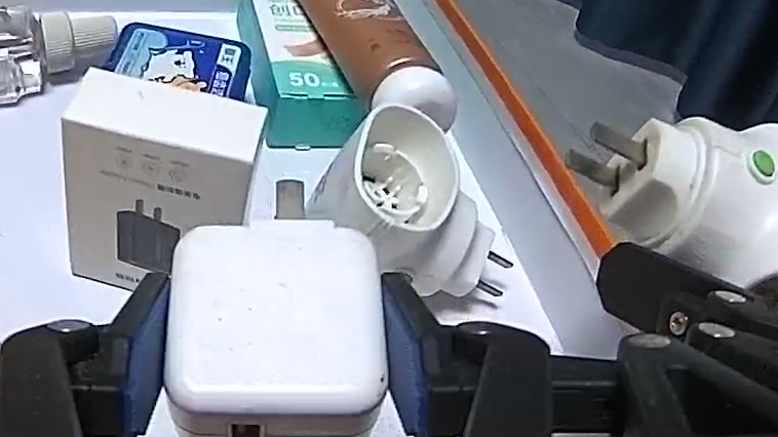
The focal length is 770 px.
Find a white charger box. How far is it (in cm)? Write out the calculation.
Location: (155, 181)
Opposite edges: (63, 167), (246, 210)
Span in the image = √((246 - 63)² + (210 - 167)²) = 188 px
Real span ≈ 5.7 cm
Depth = focal length × real span / span in the image = 770 × 5.7 / 188 = 23.3 cm
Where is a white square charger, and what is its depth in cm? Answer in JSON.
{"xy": [274, 323], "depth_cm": 13.1}
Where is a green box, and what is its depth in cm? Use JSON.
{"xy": [295, 74], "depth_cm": 32.5}
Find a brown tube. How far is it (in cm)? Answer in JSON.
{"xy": [360, 31], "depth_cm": 31.5}
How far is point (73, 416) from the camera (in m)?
0.079
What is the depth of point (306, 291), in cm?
13.6
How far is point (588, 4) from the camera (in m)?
1.228
